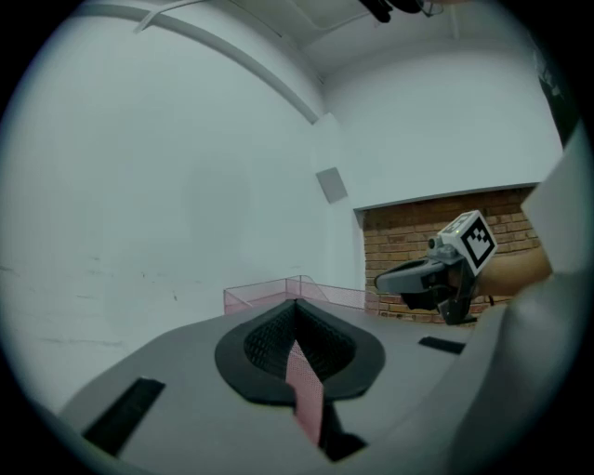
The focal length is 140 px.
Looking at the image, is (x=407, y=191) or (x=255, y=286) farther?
(x=407, y=191)

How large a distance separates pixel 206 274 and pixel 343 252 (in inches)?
28.75

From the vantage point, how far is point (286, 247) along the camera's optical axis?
23.01 inches

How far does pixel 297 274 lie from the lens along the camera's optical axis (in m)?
0.624

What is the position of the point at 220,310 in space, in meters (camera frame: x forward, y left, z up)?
(0.344, 0.217, -0.211)

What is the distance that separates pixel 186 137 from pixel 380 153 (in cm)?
102.3

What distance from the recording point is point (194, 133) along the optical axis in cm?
30.5

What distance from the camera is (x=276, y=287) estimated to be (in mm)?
448

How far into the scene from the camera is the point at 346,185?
0.832m

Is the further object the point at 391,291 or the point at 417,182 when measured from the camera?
the point at 417,182

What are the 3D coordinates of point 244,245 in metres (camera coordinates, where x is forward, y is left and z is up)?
(0.431, 0.169, -0.027)

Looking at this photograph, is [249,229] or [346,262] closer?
[249,229]

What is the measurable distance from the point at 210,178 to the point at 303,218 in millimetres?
450

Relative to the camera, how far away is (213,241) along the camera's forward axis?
35.6 cm

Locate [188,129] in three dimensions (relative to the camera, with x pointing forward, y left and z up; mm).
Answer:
(288, 322, 320)

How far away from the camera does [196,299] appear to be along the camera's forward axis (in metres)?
0.302

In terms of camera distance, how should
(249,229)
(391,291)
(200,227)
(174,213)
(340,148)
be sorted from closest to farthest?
(391,291)
(174,213)
(200,227)
(249,229)
(340,148)

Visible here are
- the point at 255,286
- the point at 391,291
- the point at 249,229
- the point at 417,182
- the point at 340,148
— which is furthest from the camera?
the point at 340,148

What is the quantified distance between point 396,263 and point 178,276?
3.543 ft

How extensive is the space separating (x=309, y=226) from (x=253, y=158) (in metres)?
0.417

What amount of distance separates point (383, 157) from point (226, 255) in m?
1.022

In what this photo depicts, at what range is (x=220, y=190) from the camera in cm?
38.0

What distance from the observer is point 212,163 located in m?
0.358
